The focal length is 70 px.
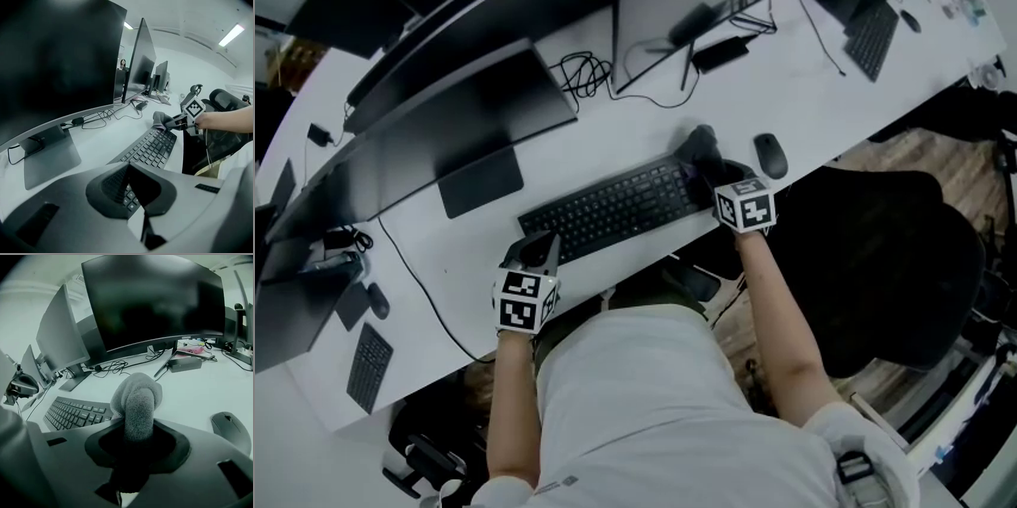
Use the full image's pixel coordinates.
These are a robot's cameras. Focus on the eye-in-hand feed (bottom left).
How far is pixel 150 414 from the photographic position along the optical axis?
8.1 cm

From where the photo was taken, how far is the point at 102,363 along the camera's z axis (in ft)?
1.897

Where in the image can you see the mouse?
(231, 430)

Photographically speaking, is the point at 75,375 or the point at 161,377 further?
the point at 75,375

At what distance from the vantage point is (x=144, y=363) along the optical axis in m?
0.351

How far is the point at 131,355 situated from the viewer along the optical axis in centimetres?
50.3

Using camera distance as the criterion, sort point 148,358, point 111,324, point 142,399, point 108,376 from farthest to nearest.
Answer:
1. point 148,358
2. point 108,376
3. point 111,324
4. point 142,399

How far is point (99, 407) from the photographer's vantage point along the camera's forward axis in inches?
6.75

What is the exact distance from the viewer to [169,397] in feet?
0.519

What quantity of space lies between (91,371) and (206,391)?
1.868 feet

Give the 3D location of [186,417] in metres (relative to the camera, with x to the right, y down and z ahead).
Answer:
(0.113, 0.072, 0.107)

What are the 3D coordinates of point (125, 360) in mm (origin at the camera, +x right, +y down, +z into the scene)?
(-10, -135, 471)

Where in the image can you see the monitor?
(152, 299)

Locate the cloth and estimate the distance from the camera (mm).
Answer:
(136, 399), 90 mm

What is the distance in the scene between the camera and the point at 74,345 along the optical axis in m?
0.246

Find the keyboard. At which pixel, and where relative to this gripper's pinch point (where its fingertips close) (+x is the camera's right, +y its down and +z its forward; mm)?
(76, 412), offset (-150, 31, 77)

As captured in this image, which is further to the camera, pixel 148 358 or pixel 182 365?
pixel 148 358

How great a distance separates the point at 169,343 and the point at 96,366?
0.477 meters

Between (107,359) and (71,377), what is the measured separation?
0.304m

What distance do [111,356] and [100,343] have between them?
12.2 cm

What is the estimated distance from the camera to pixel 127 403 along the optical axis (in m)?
0.094
